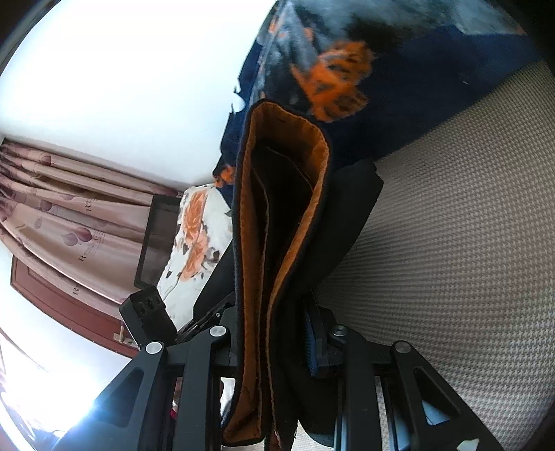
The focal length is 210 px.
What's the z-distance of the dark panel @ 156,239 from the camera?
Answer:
35.6 in
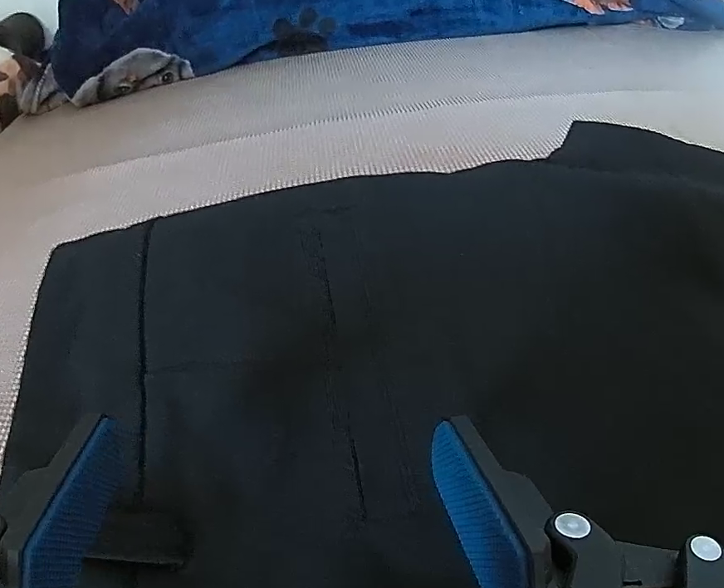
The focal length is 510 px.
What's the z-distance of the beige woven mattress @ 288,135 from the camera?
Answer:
12.8 in
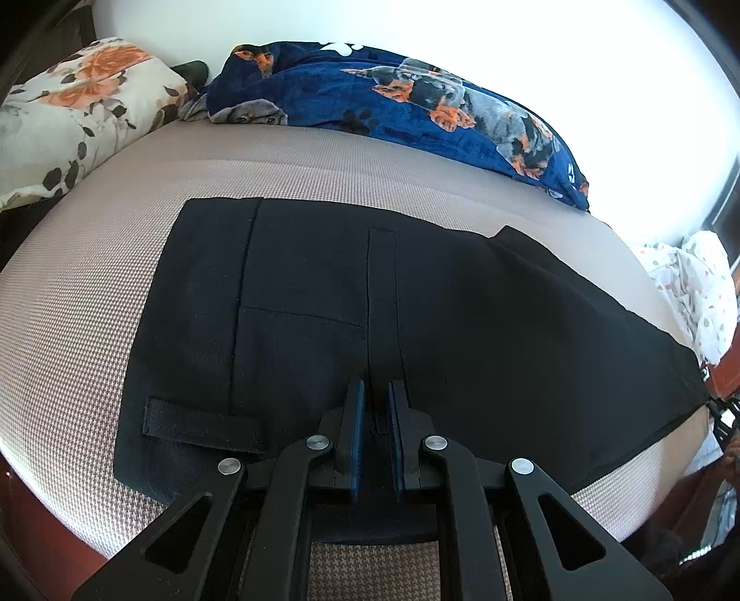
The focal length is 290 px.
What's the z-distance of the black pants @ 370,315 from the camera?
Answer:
5.5 in
